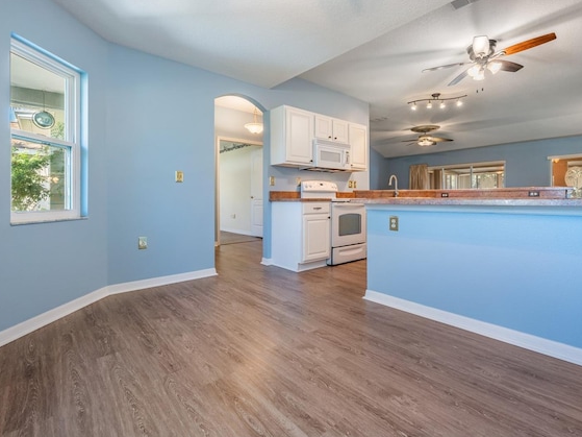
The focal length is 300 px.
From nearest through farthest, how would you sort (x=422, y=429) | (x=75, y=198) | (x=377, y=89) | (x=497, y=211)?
1. (x=422, y=429)
2. (x=497, y=211)
3. (x=75, y=198)
4. (x=377, y=89)

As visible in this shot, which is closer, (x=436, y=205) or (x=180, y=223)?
(x=436, y=205)

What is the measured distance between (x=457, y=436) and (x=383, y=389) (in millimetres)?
343

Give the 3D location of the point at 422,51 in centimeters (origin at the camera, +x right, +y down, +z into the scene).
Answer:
(148, -188, 334)

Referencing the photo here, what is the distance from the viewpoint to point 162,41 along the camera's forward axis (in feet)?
9.11

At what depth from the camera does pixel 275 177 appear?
4152 mm

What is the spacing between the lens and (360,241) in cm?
441

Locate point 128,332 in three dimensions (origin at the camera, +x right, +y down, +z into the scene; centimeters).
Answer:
(-111, 78, 203)

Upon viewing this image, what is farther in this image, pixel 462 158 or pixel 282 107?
pixel 462 158

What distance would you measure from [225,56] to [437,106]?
13.7ft

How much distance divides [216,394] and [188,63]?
10.5ft

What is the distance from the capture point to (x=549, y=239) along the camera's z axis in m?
1.73

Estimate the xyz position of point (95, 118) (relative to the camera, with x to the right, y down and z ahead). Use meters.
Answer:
(-1.74, -0.89, 2.64)

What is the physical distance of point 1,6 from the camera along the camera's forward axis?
1.84 m

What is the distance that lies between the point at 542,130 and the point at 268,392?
26.4ft

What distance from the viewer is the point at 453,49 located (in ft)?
10.9

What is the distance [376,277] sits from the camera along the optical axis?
262cm

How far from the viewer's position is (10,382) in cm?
147

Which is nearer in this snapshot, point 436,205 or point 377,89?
point 436,205

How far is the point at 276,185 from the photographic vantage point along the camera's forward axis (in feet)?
13.7

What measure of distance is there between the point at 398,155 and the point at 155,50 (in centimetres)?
794

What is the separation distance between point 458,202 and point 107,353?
2.43 metres

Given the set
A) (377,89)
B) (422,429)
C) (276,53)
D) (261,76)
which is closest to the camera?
(422,429)
